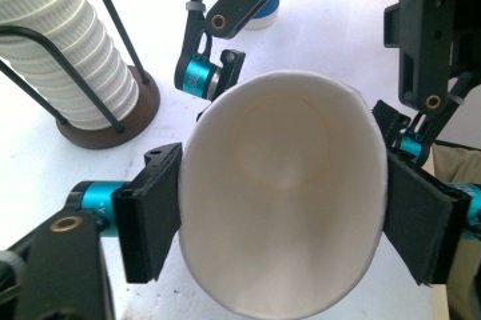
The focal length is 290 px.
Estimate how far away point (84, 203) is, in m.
0.080
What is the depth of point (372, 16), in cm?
35.3
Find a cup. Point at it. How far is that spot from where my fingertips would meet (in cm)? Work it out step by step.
Where the fingertips would meet: at (274, 178), depth: about 11.4 cm
Cup: at (283, 175), depth: about 14.7 cm
Forward = object depth - fingertip depth = 14.7 - 11.4 = 3.3 cm
Right of the fingertips: about 0.8 cm
Down from the fingertips: about 0.0 cm
Distance = sqrt(forward^2 + right^2 + down^2) = sqrt(3.3^2 + 0.8^2 + 0.0^2) = 3.4 cm
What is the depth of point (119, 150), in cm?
28.4
